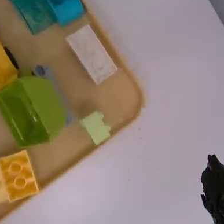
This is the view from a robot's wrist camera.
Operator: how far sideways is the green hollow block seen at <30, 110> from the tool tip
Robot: left: 0.057 m
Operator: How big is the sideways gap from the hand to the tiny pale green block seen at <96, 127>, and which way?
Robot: right: 0.006 m
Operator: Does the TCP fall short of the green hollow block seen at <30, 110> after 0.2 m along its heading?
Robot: no
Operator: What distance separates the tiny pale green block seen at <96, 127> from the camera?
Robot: 0.249 m
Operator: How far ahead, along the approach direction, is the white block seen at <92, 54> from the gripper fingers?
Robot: 0.191 m
